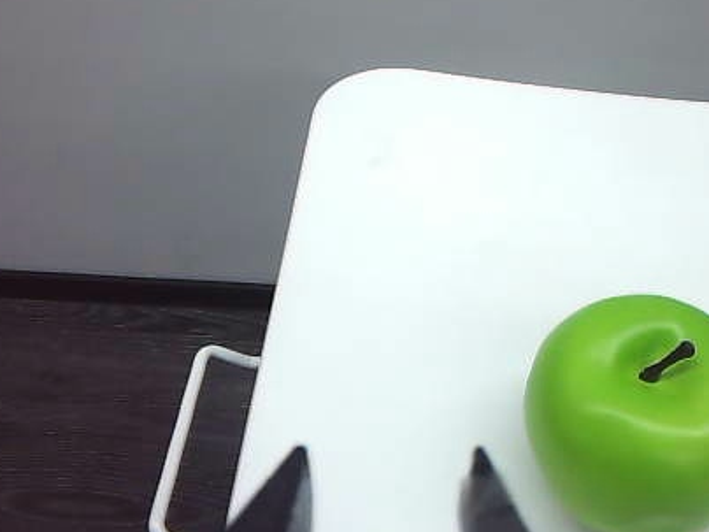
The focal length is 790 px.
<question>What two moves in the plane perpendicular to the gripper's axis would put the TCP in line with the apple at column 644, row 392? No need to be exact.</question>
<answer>Right 0.06 m / down 0.11 m</answer>
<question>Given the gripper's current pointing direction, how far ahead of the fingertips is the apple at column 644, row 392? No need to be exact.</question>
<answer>0.12 m</answer>
